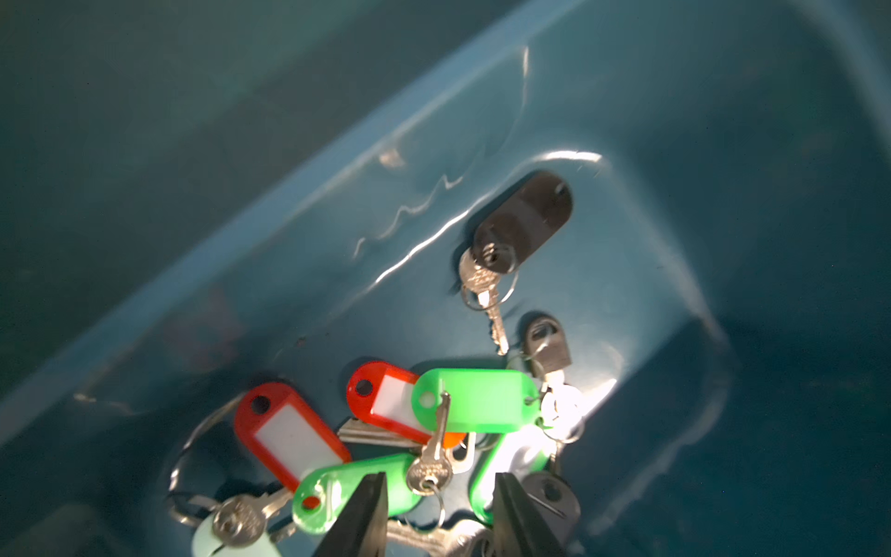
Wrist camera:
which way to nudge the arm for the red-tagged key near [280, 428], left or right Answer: Left
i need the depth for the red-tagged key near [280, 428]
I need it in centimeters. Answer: 10.8 centimeters
